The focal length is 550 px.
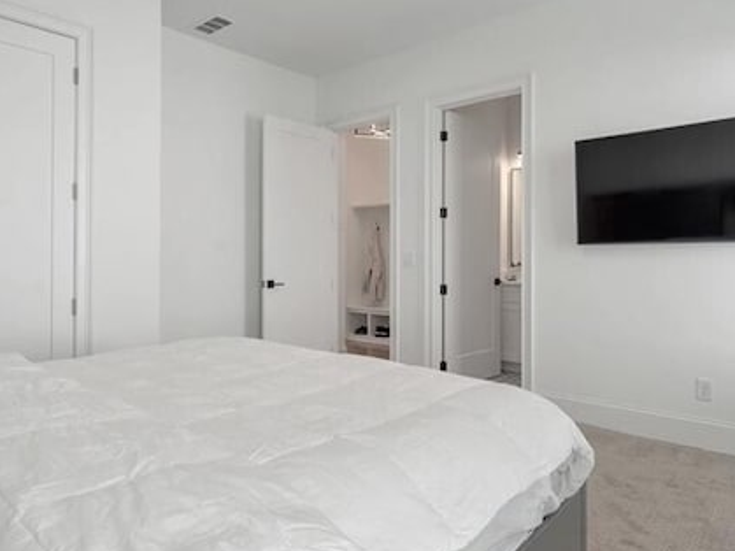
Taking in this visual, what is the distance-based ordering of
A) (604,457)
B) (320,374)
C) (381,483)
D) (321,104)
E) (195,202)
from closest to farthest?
1. (381,483)
2. (320,374)
3. (604,457)
4. (195,202)
5. (321,104)

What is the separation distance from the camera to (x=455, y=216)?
4529 millimetres

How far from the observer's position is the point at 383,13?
3.74 meters

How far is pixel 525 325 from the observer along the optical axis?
3.71 meters

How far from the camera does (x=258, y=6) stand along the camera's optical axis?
3.66m

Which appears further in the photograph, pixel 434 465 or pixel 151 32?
pixel 151 32

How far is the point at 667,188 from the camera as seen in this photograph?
9.80 ft

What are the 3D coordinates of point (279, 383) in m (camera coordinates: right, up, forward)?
(-0.27, -0.33, 1.74)

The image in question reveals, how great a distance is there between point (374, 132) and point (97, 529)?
5344 mm

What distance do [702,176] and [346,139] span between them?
4.33m

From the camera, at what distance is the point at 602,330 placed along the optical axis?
11.1 ft

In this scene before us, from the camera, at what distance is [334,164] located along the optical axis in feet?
16.5

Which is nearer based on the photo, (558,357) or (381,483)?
(381,483)

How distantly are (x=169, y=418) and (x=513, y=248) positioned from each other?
179 inches

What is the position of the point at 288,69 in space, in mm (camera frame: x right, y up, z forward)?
(-701, 1857, 4881)

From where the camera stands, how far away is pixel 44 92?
9.33 feet

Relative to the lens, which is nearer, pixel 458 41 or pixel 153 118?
pixel 153 118

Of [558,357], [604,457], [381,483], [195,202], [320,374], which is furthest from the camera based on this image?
[195,202]

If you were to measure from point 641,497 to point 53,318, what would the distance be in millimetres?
2970

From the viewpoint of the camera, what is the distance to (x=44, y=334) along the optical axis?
2.91 meters

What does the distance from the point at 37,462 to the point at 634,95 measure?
3.39m

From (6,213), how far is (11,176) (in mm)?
182

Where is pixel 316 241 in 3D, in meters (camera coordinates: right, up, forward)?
(-0.44, 0.31, 4.86)
